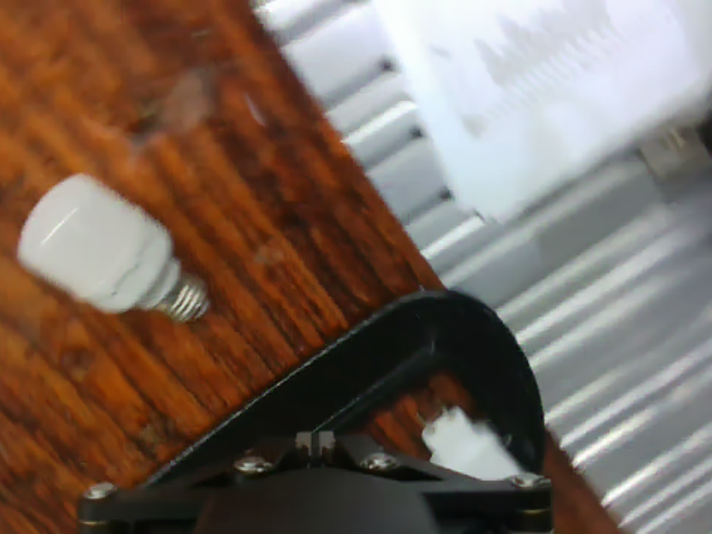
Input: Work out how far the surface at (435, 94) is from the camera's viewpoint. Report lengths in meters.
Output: 0.358
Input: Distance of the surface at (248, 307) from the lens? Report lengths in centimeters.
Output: 37.1
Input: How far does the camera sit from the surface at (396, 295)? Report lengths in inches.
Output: 15.2
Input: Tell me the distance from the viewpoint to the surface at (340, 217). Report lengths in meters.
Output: 0.367
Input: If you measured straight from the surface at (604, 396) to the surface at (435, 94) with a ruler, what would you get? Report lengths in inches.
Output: 8.7
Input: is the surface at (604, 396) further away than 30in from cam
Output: no
